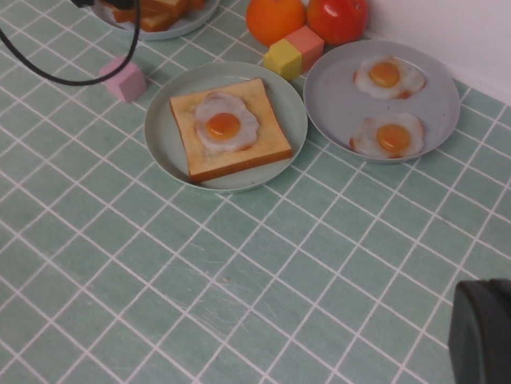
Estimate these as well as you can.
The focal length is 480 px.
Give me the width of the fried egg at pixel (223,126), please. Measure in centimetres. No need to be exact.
7 cm
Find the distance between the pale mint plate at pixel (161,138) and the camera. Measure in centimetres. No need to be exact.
57 cm
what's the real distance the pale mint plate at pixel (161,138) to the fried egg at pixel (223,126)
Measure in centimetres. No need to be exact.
8 cm
